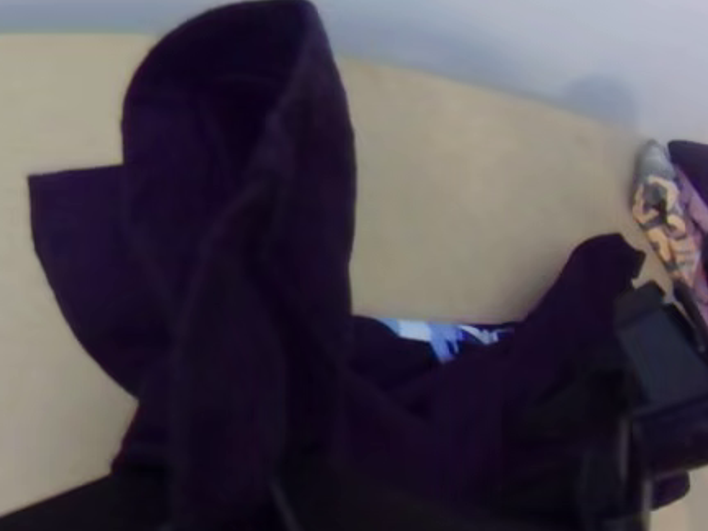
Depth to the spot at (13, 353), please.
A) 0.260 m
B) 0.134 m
A)

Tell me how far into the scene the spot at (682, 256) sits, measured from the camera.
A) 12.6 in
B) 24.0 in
B)

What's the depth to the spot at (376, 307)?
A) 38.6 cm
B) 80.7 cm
A)

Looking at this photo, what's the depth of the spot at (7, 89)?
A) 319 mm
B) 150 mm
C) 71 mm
A)

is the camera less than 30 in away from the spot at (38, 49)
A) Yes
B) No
A)

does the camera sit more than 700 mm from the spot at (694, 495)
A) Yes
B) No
B)

